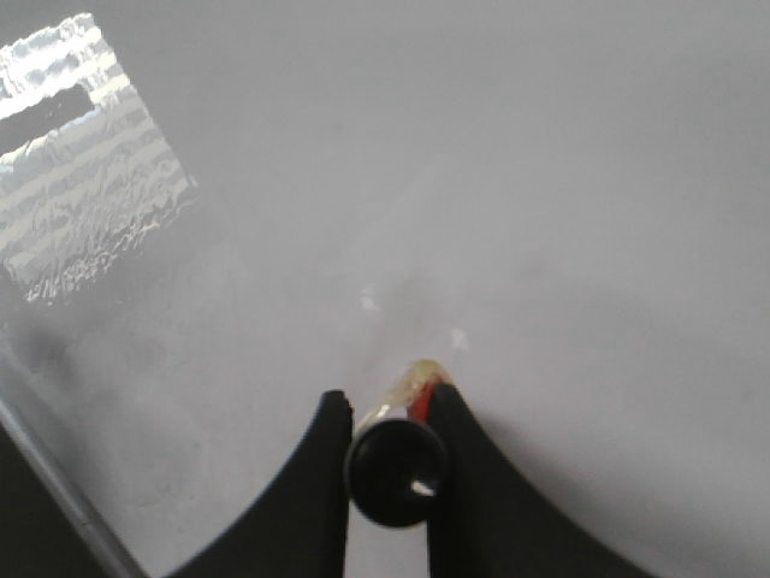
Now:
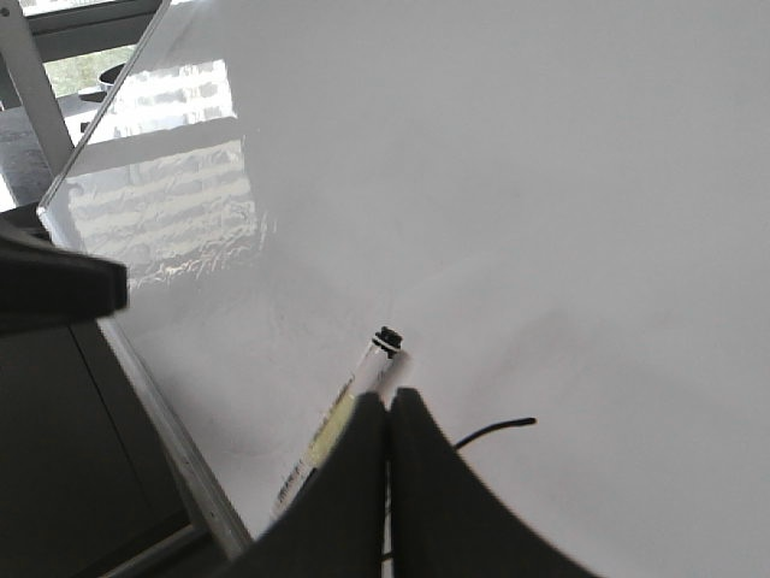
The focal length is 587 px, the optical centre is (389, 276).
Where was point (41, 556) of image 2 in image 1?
out of view
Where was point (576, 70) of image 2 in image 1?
out of view
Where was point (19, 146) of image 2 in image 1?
out of view
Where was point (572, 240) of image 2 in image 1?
[393, 173]
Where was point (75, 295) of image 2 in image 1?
out of view
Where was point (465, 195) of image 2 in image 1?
[266, 136]
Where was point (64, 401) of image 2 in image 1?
out of view
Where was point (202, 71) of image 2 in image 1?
out of view
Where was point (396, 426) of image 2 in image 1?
on the gripper
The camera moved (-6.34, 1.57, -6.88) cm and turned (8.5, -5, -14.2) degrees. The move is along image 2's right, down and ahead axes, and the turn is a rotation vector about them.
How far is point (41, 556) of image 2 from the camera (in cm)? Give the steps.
Same point in image 1: out of view, so can't triangulate
Depth ≈ 116.2 cm
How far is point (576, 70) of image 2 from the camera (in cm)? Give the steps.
Same point in image 1: out of view, so can't triangulate
Depth ≈ 32.5 cm
